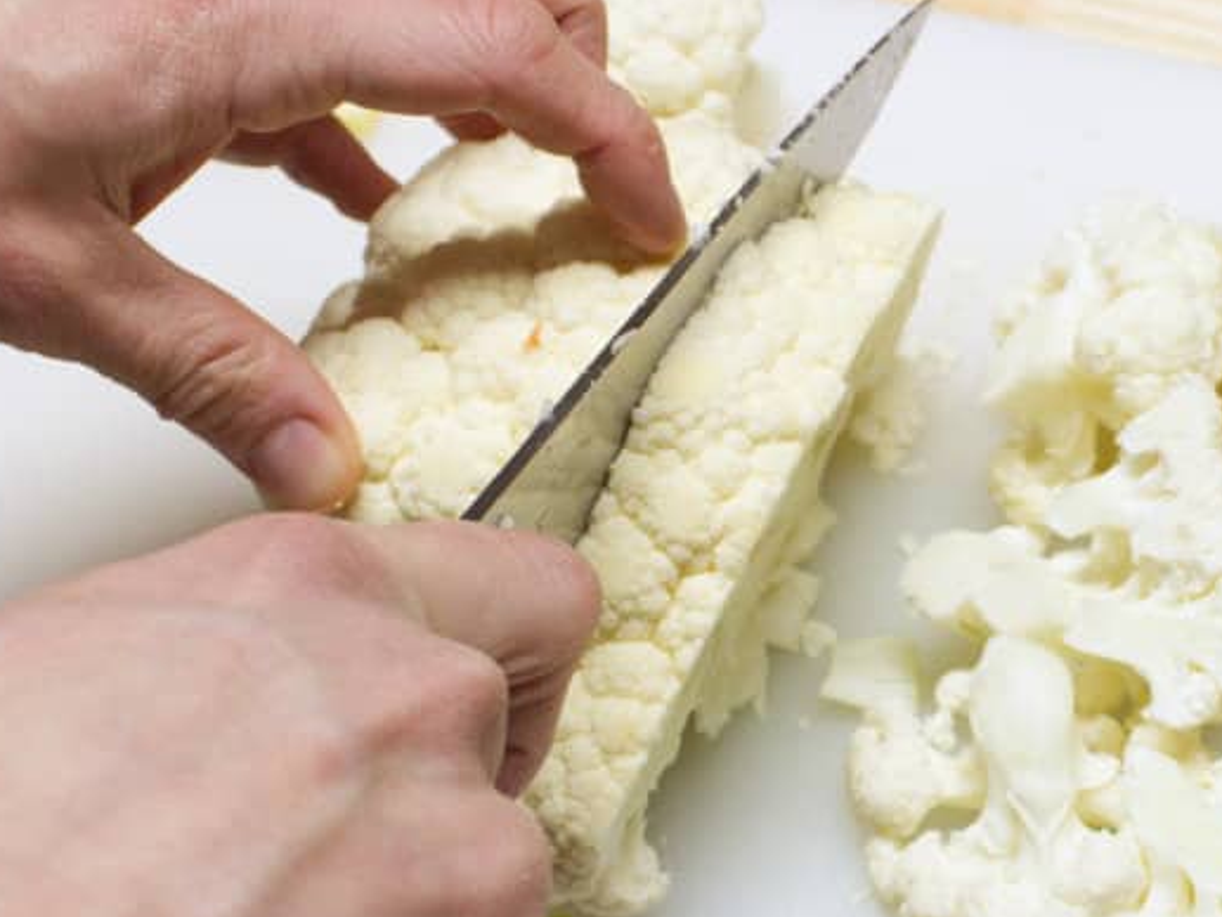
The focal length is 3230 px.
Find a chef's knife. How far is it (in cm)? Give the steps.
Position in the image: (655, 320)
Opposite edges: (502, 523), (927, 1)
Size in pixels = sqrt((927 - 502)^2 + (523 - 1)^2) = 673 px
Real size ≈ 11.9 cm
Distance = focal length * real size / size in pixels = 3230 * 11.9 / 673 = 57.1 cm
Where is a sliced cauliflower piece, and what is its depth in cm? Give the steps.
Position in the image: (717, 511)
Opposite edges: (559, 892), (854, 190)
Size in pixels = sqrt((854 - 559)^2 + (892 - 190)^2) = 761 px
Real size ≈ 13.7 cm
Distance = focal length * real size / size in pixels = 3230 * 13.7 / 761 = 58.1 cm
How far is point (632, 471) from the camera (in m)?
0.577
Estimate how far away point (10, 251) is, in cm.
53.5
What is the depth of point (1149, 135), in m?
0.694
